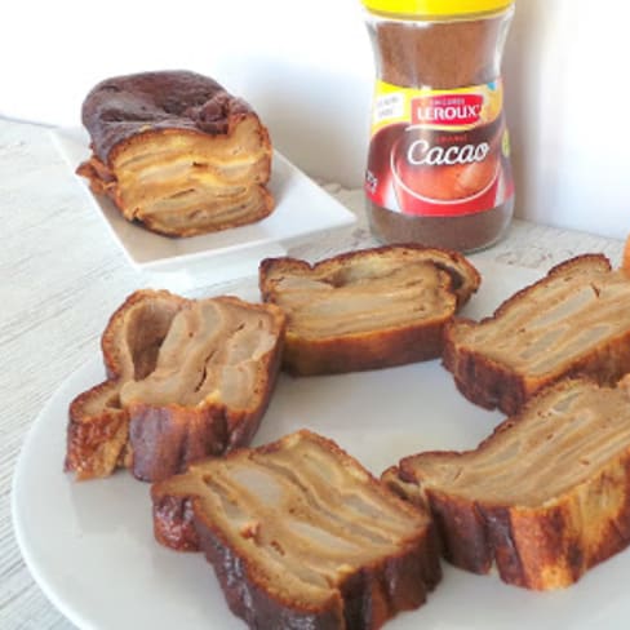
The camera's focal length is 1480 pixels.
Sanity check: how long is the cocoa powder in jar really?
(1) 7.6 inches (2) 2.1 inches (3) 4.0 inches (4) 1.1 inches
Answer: (3)
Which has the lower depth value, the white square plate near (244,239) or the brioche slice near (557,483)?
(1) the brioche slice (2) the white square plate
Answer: (1)
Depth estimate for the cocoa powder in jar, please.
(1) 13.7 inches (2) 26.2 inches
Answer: (2)
